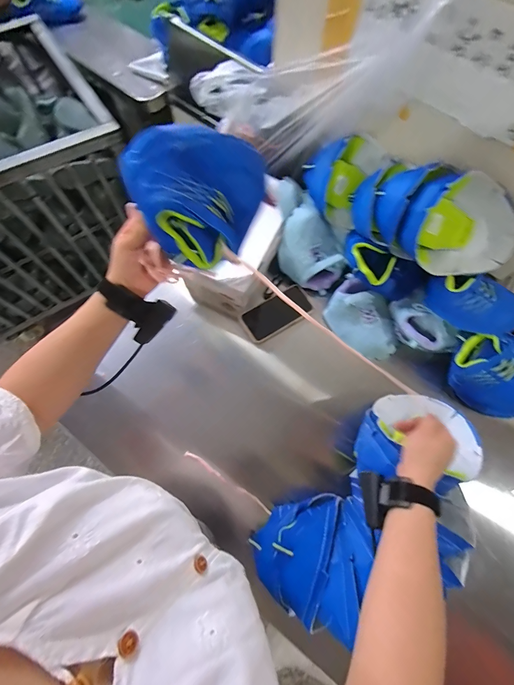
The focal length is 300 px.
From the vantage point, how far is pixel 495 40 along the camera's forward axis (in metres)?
0.412

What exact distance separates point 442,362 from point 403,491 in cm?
44.2

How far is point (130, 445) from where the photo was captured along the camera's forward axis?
64.3cm

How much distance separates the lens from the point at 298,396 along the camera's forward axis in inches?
26.01

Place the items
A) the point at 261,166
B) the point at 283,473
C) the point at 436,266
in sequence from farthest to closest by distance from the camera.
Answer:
the point at 283,473, the point at 436,266, the point at 261,166

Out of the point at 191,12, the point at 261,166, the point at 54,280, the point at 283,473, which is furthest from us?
the point at 54,280

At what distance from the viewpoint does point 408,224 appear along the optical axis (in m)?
0.533

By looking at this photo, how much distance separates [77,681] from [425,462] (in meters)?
0.396

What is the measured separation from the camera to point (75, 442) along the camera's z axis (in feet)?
1.630

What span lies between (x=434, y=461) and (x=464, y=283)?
338mm

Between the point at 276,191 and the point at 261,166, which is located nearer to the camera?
the point at 261,166

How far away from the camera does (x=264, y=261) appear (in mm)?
630

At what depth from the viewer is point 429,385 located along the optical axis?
689 mm

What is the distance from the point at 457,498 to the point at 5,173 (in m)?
1.249

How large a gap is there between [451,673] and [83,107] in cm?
164.4

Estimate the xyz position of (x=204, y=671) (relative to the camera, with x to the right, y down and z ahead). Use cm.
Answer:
(-3.4, 21.6, 20.0)

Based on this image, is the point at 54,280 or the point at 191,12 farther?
the point at 54,280

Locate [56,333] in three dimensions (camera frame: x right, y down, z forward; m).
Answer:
(-0.256, -0.011, 0.390)

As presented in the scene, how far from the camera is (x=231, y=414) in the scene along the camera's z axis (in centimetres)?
67.6

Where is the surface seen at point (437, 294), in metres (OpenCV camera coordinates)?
(0.343, -0.092, 0.581)

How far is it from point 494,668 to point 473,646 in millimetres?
33

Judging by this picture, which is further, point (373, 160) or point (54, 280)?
point (54, 280)

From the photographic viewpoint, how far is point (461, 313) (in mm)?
560
